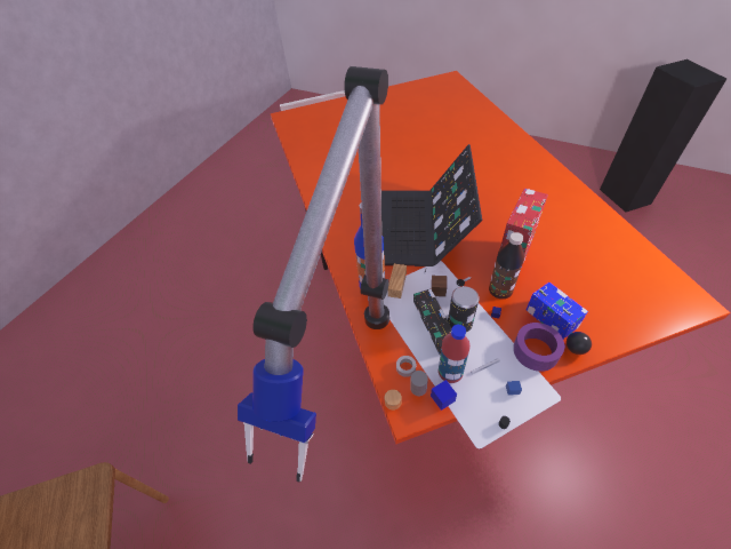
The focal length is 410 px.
Depth comparison between the block at pixel x=396, y=280 and the can at pixel x=463, y=307: which is farther? The block.
Estimate depth: the bottle at pixel x=507, y=268. The bottle at pixel x=507, y=268 sits about 1049 millimeters away.
Less than 1600 millimeters from the camera: is that where the box at pixel x=432, y=317 is? yes
Depth estimate for the point at x=564, y=300, please. 1042 millimeters, roughly.
What is the distance between the camera and the point at x=284, y=135? Maybe 1752 millimeters.
In terms of distance from the camera, does the point at x=428, y=252 exceed the point at x=517, y=359? yes
